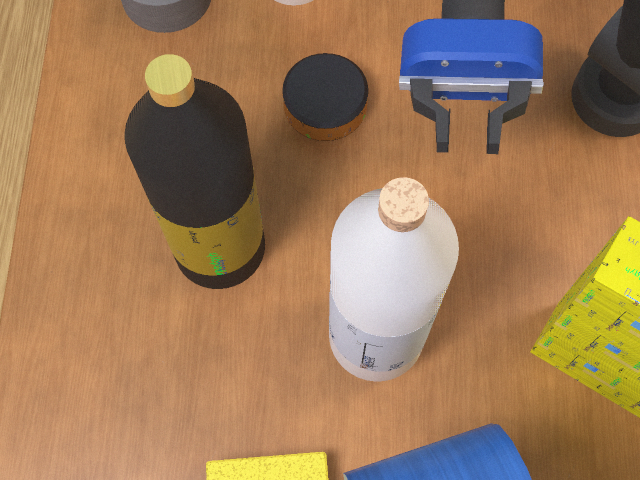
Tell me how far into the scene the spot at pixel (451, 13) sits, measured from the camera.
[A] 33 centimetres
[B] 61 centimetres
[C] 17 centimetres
B
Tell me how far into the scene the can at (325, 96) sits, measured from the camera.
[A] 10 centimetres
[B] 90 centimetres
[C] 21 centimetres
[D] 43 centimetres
B
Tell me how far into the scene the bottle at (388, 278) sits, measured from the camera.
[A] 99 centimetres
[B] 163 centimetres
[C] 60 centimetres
C
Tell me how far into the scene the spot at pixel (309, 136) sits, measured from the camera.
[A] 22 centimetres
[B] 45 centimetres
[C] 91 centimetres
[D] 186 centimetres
C
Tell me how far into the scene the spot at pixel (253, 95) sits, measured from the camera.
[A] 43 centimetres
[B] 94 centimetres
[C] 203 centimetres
B
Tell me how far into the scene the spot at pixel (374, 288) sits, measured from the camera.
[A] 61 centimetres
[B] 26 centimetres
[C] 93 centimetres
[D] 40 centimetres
A
